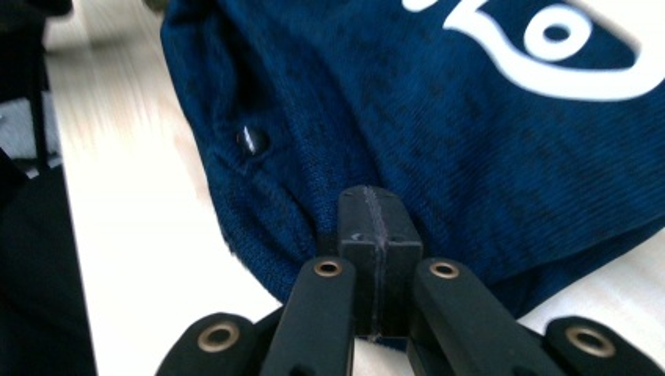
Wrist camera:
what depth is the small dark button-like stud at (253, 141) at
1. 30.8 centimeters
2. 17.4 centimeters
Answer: 2
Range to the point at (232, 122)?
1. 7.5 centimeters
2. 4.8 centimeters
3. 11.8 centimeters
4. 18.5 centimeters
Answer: 4
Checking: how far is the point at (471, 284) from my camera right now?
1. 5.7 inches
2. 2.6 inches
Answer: 2
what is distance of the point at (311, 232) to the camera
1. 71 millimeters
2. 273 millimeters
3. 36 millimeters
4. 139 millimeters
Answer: 4
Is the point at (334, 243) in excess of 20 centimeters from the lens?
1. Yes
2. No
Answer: 2
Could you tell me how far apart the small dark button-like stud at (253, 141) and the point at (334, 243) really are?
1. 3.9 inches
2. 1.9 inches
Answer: 1
